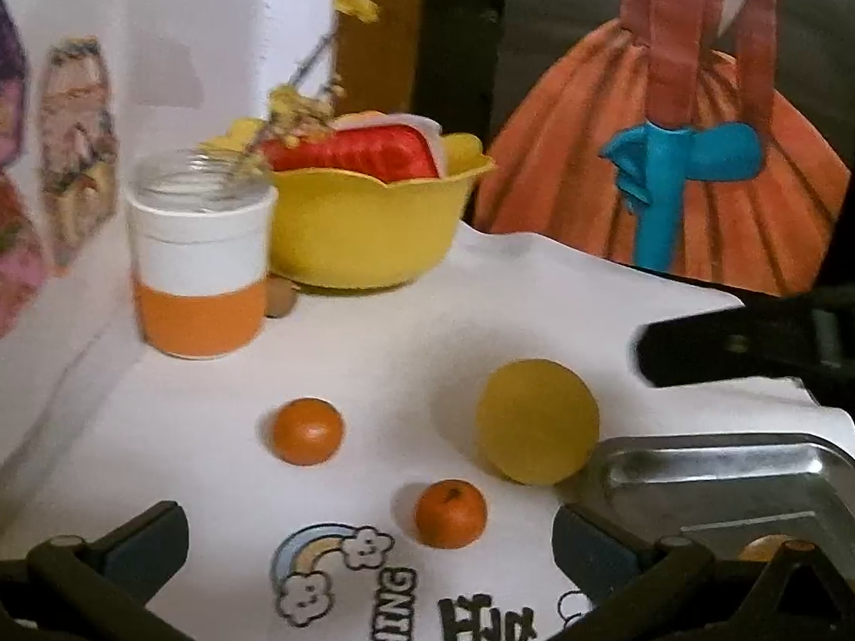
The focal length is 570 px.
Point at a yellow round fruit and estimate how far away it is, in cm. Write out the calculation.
Position in the image: (537, 422)
Opposite edges: (537, 359), (537, 485)
Apparent size = 485 - 359 = 126 px
Real size ≈ 5.7 cm
Distance = focal length * real size / apparent size = 570 * 5.7 / 126 = 25.8 cm
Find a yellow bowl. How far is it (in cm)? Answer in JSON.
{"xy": [373, 232], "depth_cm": 35.1}
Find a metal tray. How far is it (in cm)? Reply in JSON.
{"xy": [828, 498], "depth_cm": 24.5}
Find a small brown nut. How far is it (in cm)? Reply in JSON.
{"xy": [281, 299], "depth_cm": 36.3}
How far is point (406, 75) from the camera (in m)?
0.48
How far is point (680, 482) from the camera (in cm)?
26.0
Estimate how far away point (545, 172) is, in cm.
71.0
